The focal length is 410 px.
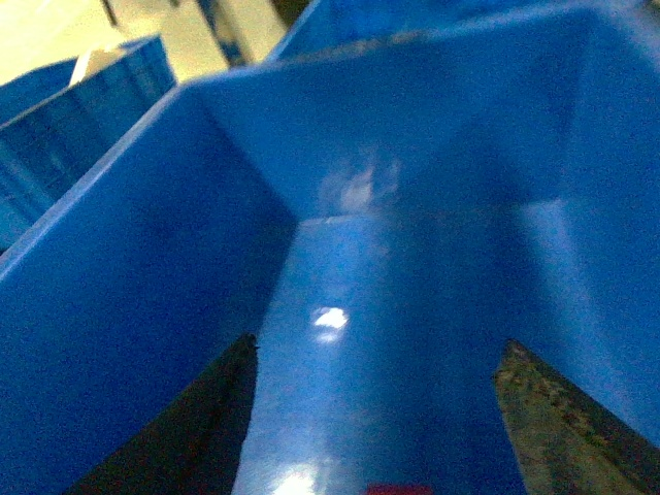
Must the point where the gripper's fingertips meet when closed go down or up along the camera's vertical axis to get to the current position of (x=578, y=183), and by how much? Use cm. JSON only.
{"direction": "up", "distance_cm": 8.4}

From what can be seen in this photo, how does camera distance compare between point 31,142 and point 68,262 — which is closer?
point 68,262

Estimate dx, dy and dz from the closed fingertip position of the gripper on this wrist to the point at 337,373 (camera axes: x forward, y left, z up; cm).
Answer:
(22.1, 1.0, -6.9)

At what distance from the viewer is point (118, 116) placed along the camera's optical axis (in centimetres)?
65.7

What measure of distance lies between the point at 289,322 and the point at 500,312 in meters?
0.178

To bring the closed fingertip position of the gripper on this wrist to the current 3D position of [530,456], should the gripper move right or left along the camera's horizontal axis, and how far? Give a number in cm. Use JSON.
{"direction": "right", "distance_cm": 3.1}

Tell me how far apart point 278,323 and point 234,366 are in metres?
0.290

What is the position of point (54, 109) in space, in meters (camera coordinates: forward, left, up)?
(0.537, 0.373, 0.193)

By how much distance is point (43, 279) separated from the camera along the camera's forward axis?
23.0cm

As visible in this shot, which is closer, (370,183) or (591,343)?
(591,343)

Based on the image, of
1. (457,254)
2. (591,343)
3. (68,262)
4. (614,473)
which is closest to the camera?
(614,473)

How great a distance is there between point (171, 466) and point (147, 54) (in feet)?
2.777

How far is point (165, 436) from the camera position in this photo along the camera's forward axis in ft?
0.222

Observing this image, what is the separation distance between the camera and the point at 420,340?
0.325 meters

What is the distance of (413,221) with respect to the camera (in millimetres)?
419

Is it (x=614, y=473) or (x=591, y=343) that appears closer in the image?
(x=614, y=473)

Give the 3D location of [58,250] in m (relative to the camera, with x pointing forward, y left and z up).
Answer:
(0.240, 0.164, 0.004)

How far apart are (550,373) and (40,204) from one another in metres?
0.628

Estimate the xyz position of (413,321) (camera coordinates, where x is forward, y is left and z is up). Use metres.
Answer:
(0.339, -0.061, -0.053)

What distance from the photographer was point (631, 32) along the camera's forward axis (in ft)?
0.783

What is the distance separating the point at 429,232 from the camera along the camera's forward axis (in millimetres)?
402

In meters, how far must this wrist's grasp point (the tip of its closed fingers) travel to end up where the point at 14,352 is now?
0.208

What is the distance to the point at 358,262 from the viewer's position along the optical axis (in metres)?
0.399

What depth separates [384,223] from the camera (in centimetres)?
42.7

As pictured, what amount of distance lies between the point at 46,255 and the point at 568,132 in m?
0.390

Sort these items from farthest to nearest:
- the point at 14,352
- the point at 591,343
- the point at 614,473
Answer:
the point at 591,343, the point at 14,352, the point at 614,473

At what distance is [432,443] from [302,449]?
0.292 ft
